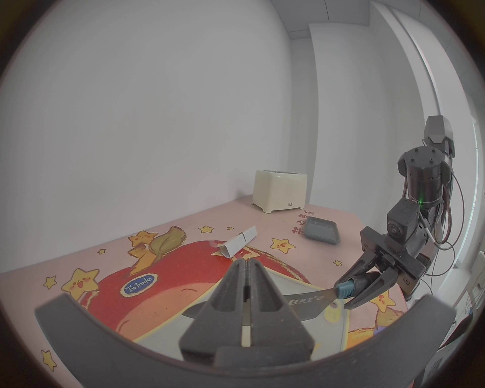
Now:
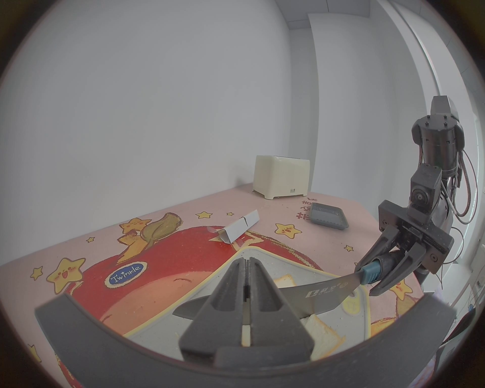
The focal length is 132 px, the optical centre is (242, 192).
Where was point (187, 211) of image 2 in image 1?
[190, 225]
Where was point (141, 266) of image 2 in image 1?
[152, 277]
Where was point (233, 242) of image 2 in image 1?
[233, 256]
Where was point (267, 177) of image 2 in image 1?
[266, 192]
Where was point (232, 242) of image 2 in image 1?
[231, 256]
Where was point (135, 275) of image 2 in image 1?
[147, 286]
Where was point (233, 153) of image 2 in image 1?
[234, 167]
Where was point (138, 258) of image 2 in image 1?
[149, 270]
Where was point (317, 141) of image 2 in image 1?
[316, 152]
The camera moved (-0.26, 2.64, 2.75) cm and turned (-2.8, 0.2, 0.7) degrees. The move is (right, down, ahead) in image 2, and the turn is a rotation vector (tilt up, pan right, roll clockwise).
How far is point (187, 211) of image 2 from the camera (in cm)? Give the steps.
Match in image 1: (190, 225)
Lens distortion: small
Without the rotation = (190, 225) rotated by (2.8, -0.2, -0.7) degrees = (190, 219)
Disparity in y = 219 - 211 = 8 px, too small to triangulate
Estimated depth ≈ 31.6 cm
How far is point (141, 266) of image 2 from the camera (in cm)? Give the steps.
Match in image 1: (152, 277)
Lens distortion: too large to triangulate
Estimated depth ≈ 13.4 cm
